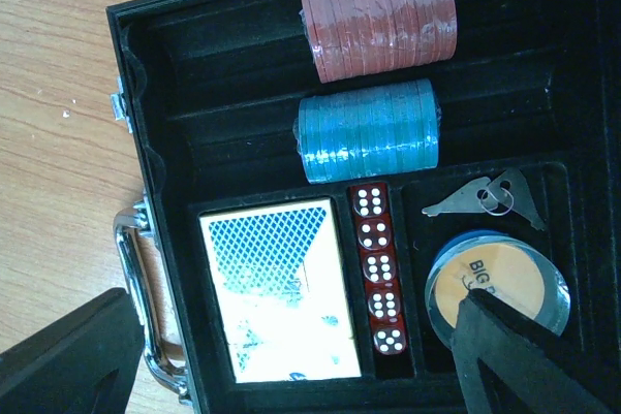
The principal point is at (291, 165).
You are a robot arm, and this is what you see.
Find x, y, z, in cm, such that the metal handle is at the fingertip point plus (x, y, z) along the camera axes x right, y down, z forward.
(-8.8, -0.3, 12.4)
